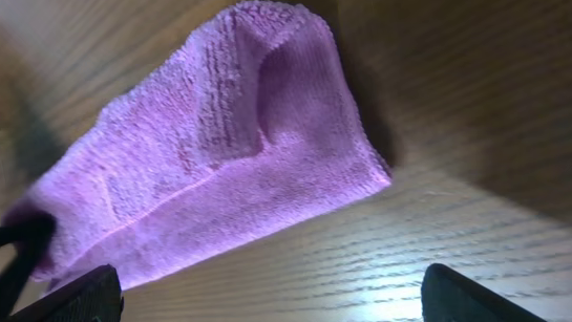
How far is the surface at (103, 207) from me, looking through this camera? ~0.223 m.
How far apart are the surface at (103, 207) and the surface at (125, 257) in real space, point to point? ~0.037 m.
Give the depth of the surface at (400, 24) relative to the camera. ~0.134 m.
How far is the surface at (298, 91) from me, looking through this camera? ~0.145 m.
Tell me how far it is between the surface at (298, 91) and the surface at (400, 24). ~0.046 m.
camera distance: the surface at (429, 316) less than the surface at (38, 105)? Yes.
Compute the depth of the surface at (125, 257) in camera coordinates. ~0.222 m.
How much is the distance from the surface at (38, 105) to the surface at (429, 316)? ~0.329 m.
